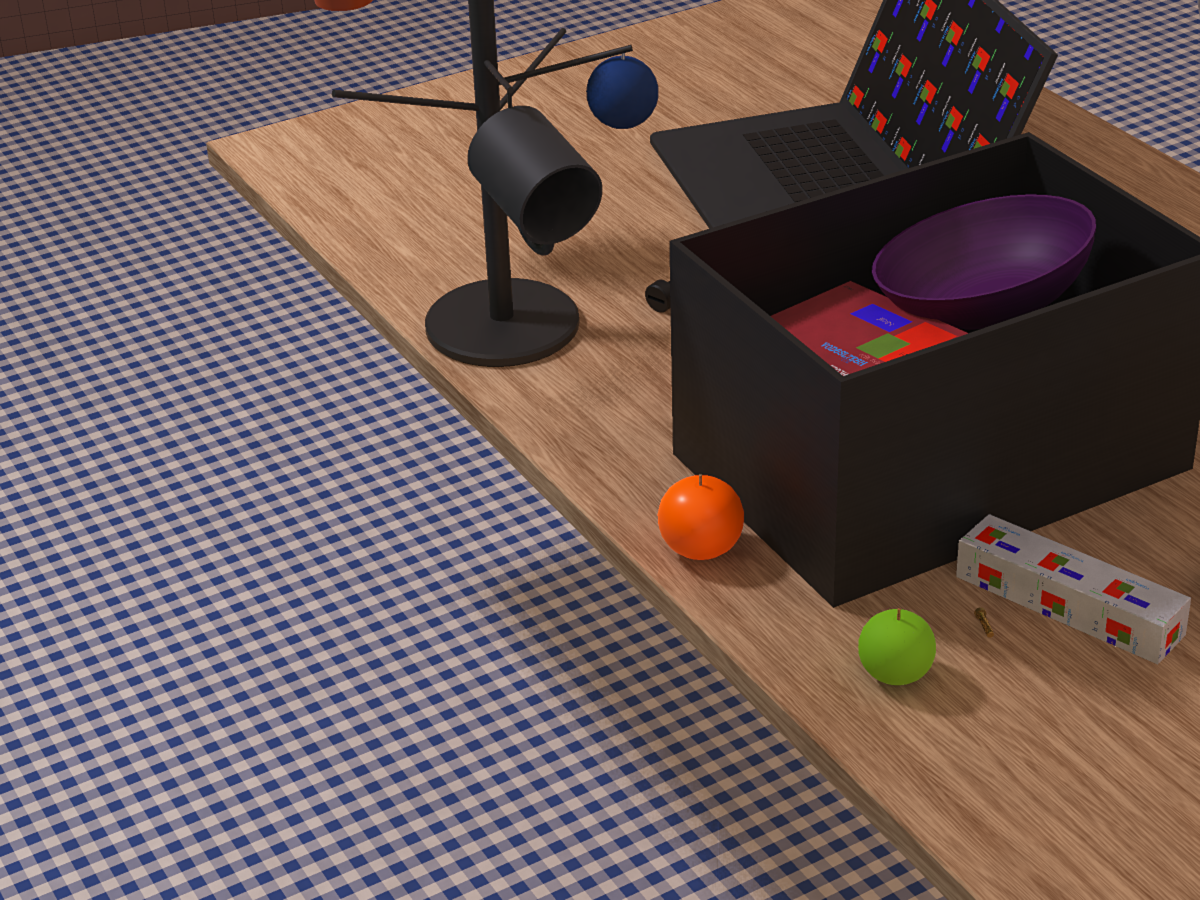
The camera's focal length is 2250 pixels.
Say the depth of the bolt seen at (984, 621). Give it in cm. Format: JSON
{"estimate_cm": 181}
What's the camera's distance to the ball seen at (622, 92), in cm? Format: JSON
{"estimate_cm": 203}
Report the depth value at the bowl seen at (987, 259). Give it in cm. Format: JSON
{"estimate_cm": 200}
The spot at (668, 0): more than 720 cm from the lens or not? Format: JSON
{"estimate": false}
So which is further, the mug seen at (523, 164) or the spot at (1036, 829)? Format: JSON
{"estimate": "mug seen at (523, 164)"}
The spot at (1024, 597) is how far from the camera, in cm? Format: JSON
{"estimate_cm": 183}
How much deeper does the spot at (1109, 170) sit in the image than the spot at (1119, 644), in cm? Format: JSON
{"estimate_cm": 67}
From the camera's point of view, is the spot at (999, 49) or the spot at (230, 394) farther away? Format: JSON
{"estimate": "spot at (230, 394)"}
